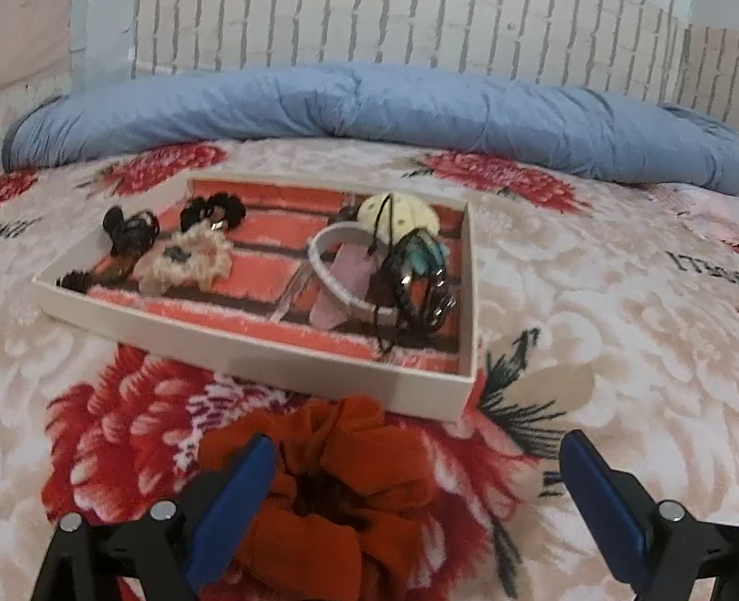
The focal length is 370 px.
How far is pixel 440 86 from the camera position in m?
0.646

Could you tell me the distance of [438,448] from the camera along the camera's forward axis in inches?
6.67

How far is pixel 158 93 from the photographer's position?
0.622 metres

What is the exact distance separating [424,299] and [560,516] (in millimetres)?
158

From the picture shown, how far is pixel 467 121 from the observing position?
0.611m

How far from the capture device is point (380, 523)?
0.369 ft

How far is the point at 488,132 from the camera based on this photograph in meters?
0.615

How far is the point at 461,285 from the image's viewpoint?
10.69 inches

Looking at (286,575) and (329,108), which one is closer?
(286,575)

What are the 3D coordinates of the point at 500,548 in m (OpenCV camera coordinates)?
(0.053, 0.106, 0.127)

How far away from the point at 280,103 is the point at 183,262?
50.0 centimetres

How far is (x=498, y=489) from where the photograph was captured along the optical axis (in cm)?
15.1

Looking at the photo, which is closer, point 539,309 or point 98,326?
point 98,326

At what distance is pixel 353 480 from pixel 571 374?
0.541 ft

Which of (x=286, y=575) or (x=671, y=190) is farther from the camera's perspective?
(x=671, y=190)

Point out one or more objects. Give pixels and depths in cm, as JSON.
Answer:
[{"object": "brick-patterned wall", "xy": [414, 16], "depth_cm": 82.8}, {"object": "tray", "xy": [269, 348], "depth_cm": 17.2}]

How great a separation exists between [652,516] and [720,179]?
932 millimetres

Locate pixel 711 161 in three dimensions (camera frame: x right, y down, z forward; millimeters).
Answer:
(736, -336, 517)
